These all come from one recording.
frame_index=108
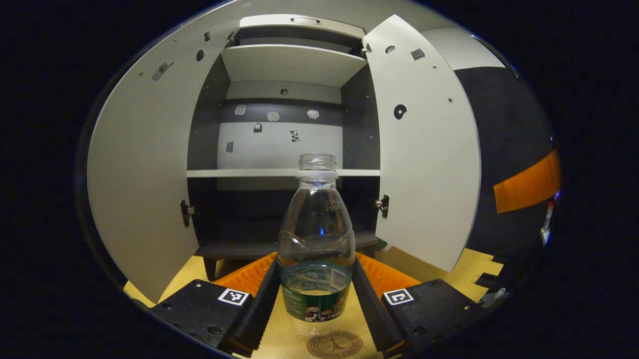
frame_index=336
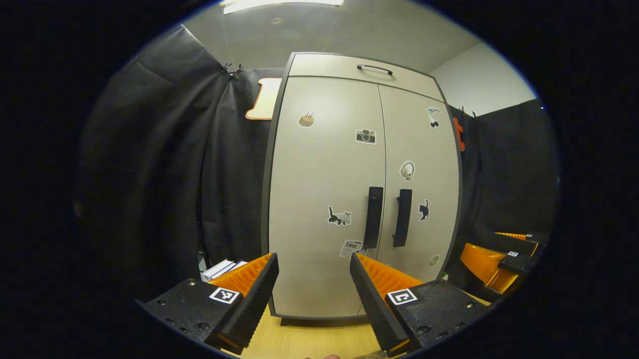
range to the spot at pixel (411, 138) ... 0.348m
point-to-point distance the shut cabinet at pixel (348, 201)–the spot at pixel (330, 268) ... 0.181m
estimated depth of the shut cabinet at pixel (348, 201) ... 0.330m
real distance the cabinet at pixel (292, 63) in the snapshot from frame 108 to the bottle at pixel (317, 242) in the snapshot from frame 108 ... 0.632m
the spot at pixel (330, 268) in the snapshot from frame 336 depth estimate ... 0.317m
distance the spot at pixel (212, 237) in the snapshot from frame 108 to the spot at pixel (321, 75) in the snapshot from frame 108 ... 0.744m
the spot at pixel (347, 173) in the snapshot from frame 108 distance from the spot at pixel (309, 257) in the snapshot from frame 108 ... 0.291m
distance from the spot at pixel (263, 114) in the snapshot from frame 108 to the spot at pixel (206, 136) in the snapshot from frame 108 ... 0.246m
